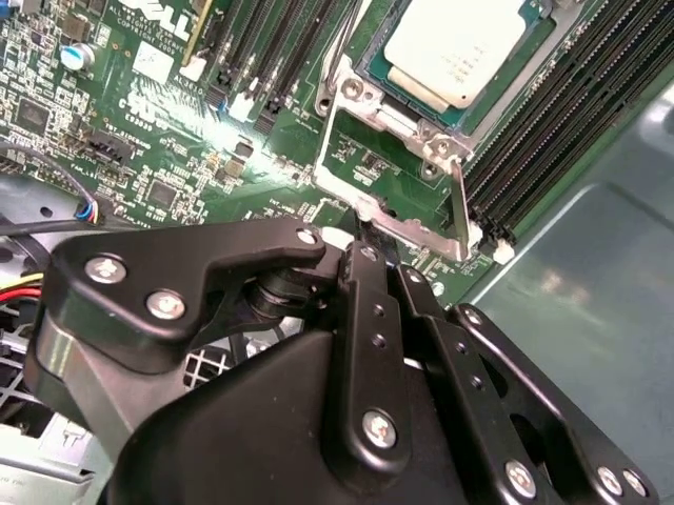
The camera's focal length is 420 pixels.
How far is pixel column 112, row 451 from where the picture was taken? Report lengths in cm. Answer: 6.4 cm.
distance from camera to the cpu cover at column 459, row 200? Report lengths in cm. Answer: 18.3 cm.
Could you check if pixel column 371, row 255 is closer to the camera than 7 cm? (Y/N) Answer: N.
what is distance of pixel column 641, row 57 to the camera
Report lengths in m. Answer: 0.167 m.
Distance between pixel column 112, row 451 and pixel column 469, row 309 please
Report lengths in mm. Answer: 99 mm.
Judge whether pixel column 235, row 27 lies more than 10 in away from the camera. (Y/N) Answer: N.
